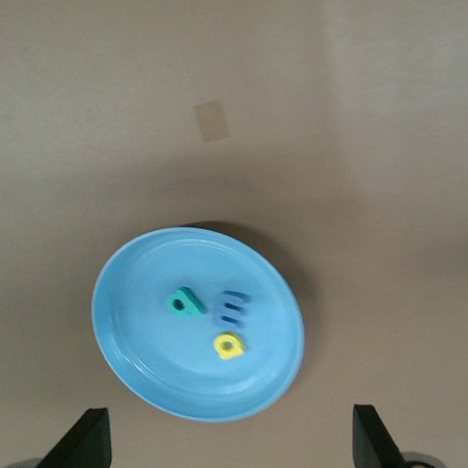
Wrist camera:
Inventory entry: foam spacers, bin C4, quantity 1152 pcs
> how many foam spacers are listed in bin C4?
The entry lists 1152 pcs of foam spacers.
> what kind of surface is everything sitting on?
A plain tan surface
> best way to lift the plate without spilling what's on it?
Grip the rim, keep it level
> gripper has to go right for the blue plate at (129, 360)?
no
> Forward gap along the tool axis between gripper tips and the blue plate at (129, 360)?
Something like 23.9 centimeters.
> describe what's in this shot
A light blue plate holding three small teal, blue and yellow pieces sits on a tan surface, with two dark gripper fingers at the bottom edge.
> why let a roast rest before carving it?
Resting helps the meat hold on to its juices when it's cut.
